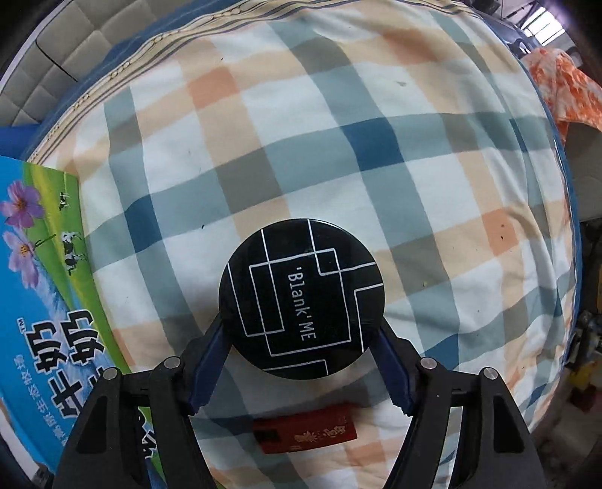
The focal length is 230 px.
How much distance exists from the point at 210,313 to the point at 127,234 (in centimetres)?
7.6

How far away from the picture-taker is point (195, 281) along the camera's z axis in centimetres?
12.0

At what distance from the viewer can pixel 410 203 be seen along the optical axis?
0.117m

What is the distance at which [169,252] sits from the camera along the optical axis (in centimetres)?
12.0

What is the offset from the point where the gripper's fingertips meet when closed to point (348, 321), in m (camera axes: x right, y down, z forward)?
(0.019, -0.010, -0.040)

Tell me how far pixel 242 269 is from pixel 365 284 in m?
0.049

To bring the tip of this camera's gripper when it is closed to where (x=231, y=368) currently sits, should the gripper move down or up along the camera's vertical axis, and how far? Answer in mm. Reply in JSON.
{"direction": "down", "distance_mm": 32}

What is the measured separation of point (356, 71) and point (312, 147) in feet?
0.217

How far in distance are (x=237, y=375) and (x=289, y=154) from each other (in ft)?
0.431

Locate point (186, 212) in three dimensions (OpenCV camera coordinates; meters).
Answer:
(-0.064, -0.024, 0.118)

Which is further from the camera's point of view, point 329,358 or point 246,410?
point 246,410

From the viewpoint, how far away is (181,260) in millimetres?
120

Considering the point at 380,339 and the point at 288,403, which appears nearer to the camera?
the point at 380,339

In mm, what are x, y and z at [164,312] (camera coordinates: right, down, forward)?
(-82, 35, 121)

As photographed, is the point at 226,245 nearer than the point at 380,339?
No

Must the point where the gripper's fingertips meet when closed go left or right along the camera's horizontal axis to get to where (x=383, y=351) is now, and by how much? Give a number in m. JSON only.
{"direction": "right", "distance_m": 0.034}

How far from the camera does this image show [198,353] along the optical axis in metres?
0.076

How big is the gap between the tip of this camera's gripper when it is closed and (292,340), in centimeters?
3.9

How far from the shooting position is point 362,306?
0.090 metres

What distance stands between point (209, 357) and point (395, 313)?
9.9 centimetres

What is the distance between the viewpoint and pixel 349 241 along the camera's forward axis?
0.089m

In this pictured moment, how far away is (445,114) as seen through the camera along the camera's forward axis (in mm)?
110

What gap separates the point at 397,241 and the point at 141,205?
154 millimetres

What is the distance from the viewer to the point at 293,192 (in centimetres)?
11.7

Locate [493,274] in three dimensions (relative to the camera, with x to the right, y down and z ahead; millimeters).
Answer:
(129, 13, 114)
